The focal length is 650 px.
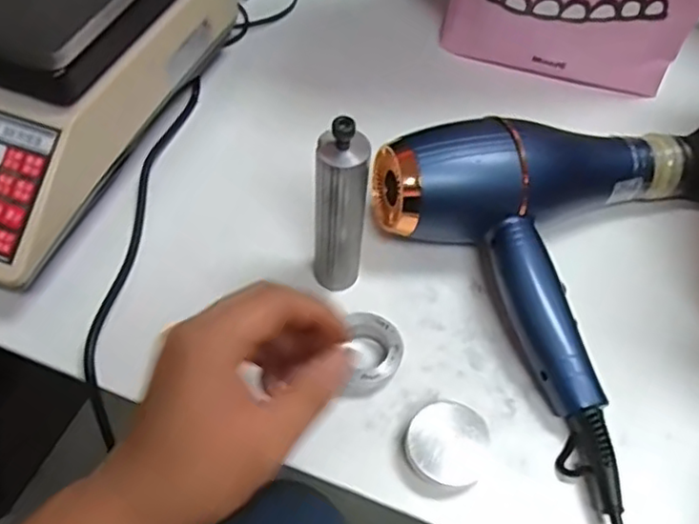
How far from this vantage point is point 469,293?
44.9 centimetres

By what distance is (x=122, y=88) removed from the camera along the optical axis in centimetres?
43.3

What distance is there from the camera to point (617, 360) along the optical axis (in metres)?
0.430

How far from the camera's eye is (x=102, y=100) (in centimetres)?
41.9

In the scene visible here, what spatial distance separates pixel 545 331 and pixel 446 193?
10.5 cm

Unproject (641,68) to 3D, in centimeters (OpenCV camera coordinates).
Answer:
(24.9, -16.6, 55.7)

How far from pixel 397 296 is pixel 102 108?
0.755 ft

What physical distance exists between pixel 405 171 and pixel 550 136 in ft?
0.361

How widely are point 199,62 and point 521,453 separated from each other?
38.4 cm

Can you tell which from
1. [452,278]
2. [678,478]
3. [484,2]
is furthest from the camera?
[484,2]

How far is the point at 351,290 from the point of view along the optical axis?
0.449 meters

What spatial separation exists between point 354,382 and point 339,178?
0.125 metres

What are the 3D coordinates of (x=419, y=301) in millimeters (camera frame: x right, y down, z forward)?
(48, 27, 446)

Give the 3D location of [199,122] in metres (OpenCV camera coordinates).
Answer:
(-0.124, -0.116, 0.540)

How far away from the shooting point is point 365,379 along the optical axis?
0.393m

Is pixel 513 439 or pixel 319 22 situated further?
pixel 319 22

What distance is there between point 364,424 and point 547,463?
109 millimetres

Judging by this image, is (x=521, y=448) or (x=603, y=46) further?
(x=603, y=46)

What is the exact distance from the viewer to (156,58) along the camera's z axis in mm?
461

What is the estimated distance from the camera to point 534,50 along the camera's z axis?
0.562 meters

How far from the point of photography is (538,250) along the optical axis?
1.377 feet

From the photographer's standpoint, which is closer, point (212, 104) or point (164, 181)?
point (164, 181)

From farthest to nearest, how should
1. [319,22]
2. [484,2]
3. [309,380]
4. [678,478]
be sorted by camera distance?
[319,22]
[484,2]
[678,478]
[309,380]
